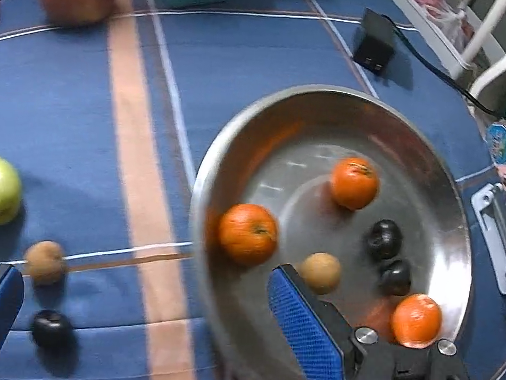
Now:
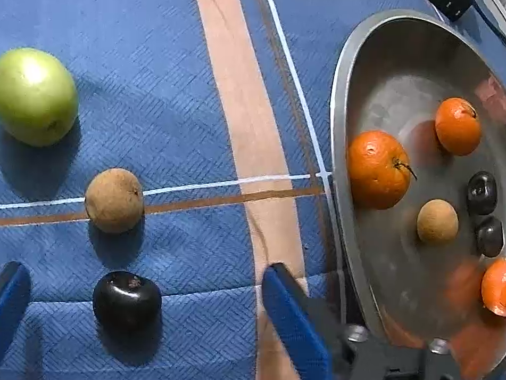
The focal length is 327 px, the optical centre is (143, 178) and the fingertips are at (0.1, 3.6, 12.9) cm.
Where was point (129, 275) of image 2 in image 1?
[53, 312]
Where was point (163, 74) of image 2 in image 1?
[83, 171]
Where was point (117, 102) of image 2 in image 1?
[50, 192]
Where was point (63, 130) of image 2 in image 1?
[12, 215]
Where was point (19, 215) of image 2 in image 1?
out of view
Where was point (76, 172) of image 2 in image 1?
[22, 242]
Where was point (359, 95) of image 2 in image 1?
[246, 171]
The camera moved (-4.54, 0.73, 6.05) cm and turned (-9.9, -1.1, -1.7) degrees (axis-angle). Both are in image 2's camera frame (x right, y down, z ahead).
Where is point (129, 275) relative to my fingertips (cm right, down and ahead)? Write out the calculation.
In image 1: (53, 312)
Lens distortion: too large to triangulate
Depth: about 12.4 cm
Right of the camera = (x - centre x) * depth / focal length = (129 - 143) * 12.4 / 327 = -0.5 cm
Down from the camera = (y - centre y) * depth / focal length = (275 - 178) * 12.4 / 327 = 3.7 cm
From the fingertips = (right, down, depth) - fingertips = (-0.5, 3.7, 12.4) - (0.1, 3.6, 12.9) = (-0.6, 0.1, -0.5) cm
Would closing now pinch that exact spot? yes
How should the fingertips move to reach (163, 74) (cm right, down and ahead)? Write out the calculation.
In image 1: (83, 171)
Lens distortion: small
Without the rotation = (83, 171) rotated by (9.9, 1.1, 1.7) degrees = (89, 112)
Disparity in x = 89 - 163 = -74 px
Pixels from centre = 89 - 143 = -54 px
Depth = (focal length * move right - pixels from centre * move ahead) / disparity = (327 * (-4.54) - (-54) * 6.05) / (-74) = (-1484.58 - (-326.7)) / (-74) = -1157.88 / (-74) = 15.6 cm
Right of the camera: about 1.0 cm
Down from the camera: about -5.1 cm
From the fingertips = (right, down, depth) - fingertips = (1.0, -5.1, 15.6) - (0.1, 3.6, 12.9) = (0.9, -8.7, 2.7) cm
Would closing now pinch that exact spot? no
